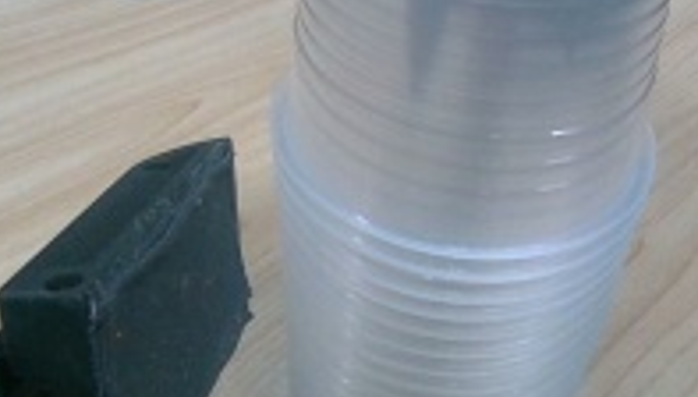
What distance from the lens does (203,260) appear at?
0.092m

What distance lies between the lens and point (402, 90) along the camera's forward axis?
4.36 inches

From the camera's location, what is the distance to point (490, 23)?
0.102 m

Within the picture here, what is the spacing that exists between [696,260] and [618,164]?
5.23 inches

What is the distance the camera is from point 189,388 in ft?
0.292

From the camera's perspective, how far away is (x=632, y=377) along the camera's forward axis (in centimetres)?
20.6

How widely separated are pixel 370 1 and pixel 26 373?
0.207 ft

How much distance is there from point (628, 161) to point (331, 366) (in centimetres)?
7.0

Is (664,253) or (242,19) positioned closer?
(664,253)

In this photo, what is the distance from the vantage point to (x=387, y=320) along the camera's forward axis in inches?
5.39

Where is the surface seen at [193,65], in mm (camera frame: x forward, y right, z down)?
(313, -61, -53)

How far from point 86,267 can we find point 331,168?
57mm

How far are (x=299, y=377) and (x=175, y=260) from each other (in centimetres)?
9.2

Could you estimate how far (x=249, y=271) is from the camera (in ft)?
0.773

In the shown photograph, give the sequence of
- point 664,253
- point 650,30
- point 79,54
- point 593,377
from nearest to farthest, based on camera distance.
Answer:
point 650,30, point 593,377, point 664,253, point 79,54

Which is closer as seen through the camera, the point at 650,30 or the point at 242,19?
the point at 650,30

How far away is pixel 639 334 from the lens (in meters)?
0.217

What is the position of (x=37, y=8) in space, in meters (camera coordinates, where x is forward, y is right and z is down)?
(0.343, -0.132, -0.082)

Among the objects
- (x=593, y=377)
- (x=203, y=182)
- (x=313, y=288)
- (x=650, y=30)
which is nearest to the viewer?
(x=203, y=182)

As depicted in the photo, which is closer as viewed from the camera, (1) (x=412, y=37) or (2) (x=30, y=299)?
(2) (x=30, y=299)

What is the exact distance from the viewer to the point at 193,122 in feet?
0.941

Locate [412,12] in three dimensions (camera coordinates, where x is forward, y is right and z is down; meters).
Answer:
(0.104, 0.009, -0.025)

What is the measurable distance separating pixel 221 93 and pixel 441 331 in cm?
18.7
